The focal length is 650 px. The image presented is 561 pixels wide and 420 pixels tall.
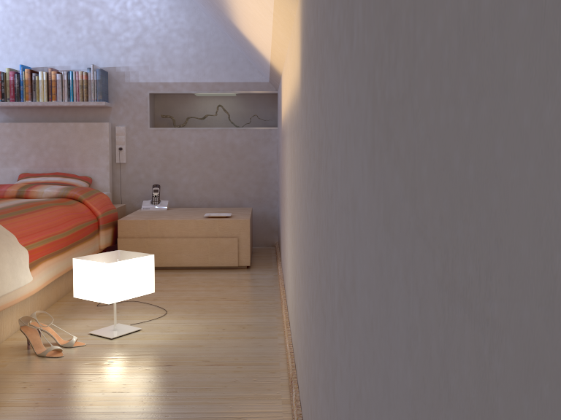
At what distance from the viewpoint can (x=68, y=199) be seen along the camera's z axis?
13.1ft

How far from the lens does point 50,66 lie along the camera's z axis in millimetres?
5003

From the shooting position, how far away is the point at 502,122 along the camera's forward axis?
28cm

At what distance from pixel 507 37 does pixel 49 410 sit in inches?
79.5

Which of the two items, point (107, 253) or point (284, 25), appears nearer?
point (284, 25)

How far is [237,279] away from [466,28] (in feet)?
12.0

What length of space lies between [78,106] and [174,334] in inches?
106

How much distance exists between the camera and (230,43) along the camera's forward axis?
16.5ft

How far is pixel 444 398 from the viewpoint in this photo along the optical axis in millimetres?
376

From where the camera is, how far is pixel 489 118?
0.29 meters

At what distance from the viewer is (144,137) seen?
16.6 feet

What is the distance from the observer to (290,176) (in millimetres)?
2627

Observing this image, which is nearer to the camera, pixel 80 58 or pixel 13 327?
pixel 13 327

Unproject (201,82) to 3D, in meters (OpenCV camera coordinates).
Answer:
(-0.62, -1.00, 5.04)

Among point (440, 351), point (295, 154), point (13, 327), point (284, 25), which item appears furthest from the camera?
point (13, 327)

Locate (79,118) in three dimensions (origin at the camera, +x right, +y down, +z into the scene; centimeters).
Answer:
(-158, -72, 505)

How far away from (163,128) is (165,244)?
4.06ft

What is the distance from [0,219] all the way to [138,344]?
0.86 metres

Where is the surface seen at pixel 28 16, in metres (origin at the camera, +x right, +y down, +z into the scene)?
(-1.96, -1.51, 4.96)

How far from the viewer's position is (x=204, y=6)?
178 inches

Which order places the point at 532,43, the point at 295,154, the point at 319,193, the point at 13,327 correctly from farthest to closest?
the point at 13,327
the point at 295,154
the point at 319,193
the point at 532,43

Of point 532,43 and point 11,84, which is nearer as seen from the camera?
point 532,43

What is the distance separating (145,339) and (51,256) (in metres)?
0.72
